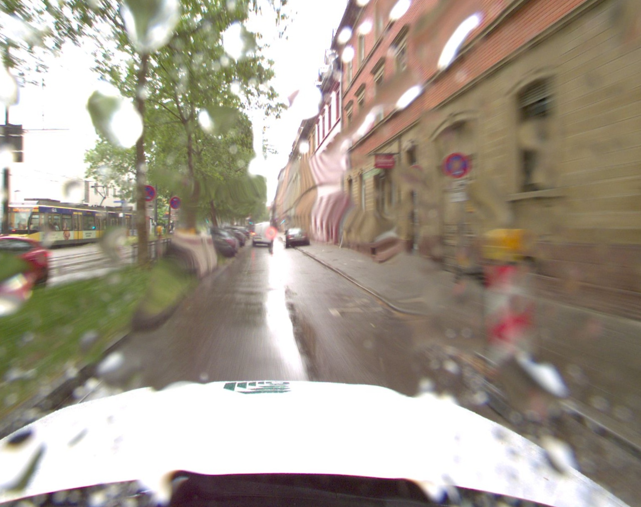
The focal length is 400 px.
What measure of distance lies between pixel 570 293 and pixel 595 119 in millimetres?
2636

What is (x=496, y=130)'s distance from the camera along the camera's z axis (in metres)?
9.19

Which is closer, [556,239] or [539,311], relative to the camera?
[539,311]

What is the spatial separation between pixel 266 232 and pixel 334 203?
6587 mm

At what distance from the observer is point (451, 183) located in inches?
376

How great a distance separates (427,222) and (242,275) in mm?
5848

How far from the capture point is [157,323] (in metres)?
6.55

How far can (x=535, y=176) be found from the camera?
9.84 meters

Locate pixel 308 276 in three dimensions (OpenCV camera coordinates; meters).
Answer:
(-0.49, 0.67, 12.61)

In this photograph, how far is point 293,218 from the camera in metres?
62.0

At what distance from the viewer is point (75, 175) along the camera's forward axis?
4388cm

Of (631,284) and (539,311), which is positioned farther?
(539,311)

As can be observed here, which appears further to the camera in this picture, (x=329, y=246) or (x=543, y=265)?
(x=329, y=246)

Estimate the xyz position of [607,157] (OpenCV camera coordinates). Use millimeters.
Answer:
(4033, -1389, 6578)

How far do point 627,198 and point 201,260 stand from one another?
1341cm

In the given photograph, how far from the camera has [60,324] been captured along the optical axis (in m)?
5.39

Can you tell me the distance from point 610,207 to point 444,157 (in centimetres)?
356

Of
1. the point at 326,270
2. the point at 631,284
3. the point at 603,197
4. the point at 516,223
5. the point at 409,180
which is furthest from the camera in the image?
the point at 326,270

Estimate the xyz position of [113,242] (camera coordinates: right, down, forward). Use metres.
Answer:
(-17.06, -0.87, 30.55)

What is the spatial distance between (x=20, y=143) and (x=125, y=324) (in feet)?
56.3

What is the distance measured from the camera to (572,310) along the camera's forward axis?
6780 millimetres

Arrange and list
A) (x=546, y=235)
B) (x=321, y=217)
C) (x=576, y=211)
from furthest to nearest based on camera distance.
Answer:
(x=321, y=217)
(x=546, y=235)
(x=576, y=211)

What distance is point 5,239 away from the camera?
731 centimetres
